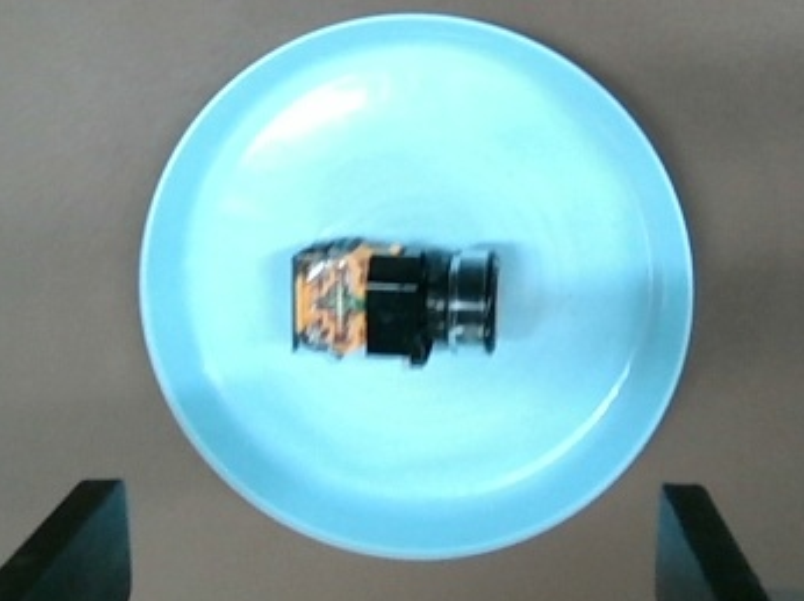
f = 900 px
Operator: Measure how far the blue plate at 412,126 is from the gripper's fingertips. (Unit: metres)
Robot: 0.164 metres
